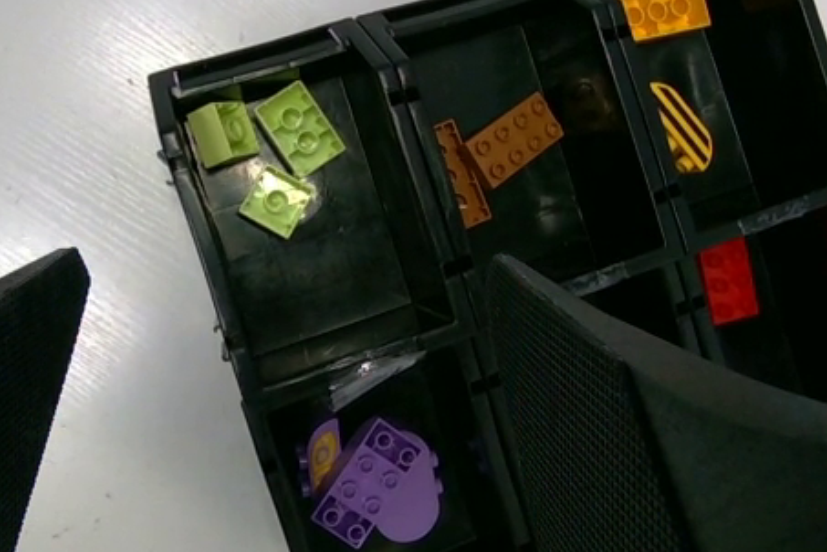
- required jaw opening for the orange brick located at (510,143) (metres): 0.031
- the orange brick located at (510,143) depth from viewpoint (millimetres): 426
